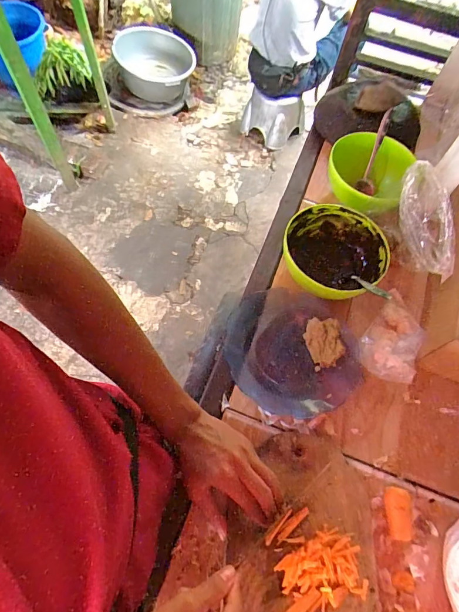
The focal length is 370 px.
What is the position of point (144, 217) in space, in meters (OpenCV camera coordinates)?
(-0.387, -0.403, 1.704)

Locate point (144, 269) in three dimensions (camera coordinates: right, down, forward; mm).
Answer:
(-357, -155, 1573)

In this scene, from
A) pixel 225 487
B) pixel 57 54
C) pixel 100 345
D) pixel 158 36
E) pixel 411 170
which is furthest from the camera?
pixel 158 36

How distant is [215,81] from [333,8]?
2.674 ft

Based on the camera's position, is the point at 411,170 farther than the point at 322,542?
Yes

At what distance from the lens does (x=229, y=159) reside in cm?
196.4

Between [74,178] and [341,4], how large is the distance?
1.406 m

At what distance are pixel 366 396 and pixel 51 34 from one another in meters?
2.469

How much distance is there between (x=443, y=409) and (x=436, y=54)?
739mm

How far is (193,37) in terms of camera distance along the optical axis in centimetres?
214.3

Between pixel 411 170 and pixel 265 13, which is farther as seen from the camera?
pixel 265 13

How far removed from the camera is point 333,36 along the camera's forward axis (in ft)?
5.528

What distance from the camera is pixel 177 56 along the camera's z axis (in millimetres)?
2083

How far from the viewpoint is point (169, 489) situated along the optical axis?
0.426 m

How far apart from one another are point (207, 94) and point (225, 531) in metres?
2.265

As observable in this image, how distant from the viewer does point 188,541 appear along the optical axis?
1.378 ft

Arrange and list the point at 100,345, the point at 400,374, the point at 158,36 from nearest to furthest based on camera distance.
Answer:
1. the point at 100,345
2. the point at 400,374
3. the point at 158,36

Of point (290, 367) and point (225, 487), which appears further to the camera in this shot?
point (290, 367)

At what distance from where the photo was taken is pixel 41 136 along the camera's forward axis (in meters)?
1.658

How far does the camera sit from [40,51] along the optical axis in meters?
1.626

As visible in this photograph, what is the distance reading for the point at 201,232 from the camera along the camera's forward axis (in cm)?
171.0

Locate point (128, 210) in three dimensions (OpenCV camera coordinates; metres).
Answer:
(-0.461, -0.437, 1.710)

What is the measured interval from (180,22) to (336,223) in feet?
7.984
